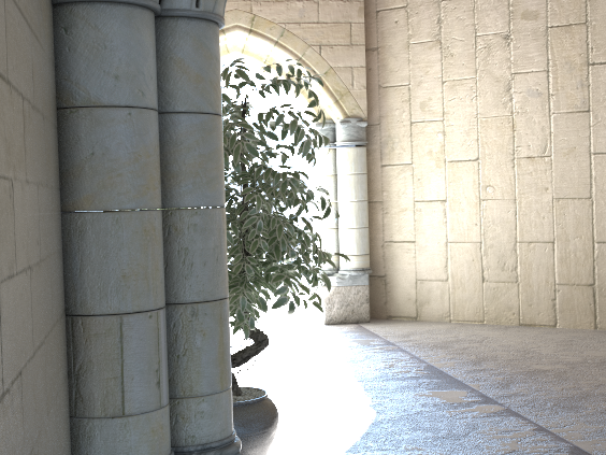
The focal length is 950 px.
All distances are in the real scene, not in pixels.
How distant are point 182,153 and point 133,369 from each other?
1.75 ft

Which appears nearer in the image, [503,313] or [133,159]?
[133,159]

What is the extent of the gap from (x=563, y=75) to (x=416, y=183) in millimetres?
1540

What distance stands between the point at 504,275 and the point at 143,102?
19.6ft

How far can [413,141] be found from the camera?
8.19 metres

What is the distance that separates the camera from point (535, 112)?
297 inches

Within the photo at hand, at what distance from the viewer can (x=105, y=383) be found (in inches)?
84.1

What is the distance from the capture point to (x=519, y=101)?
25.0ft

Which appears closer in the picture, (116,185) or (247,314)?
(116,185)

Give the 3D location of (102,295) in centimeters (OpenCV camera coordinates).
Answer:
(-45, 15, 213)

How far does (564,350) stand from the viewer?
21.1 ft

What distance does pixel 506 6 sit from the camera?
7659mm

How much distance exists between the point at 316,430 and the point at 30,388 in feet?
10.0

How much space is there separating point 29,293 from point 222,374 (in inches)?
37.7

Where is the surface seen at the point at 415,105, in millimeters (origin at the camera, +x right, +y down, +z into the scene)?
(964, -1041, 8167)

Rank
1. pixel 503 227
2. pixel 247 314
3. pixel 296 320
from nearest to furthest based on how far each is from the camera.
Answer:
pixel 247 314 < pixel 503 227 < pixel 296 320

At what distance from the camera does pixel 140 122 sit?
2169 millimetres

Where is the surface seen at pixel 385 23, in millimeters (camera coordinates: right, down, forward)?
(717, -1778, 8305)

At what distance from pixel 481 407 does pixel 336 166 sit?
3.86 metres

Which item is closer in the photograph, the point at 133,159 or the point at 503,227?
the point at 133,159

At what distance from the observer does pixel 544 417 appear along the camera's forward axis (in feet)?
14.8

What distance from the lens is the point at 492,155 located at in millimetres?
7778

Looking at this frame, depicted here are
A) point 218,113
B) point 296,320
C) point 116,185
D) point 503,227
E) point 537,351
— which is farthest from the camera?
point 296,320
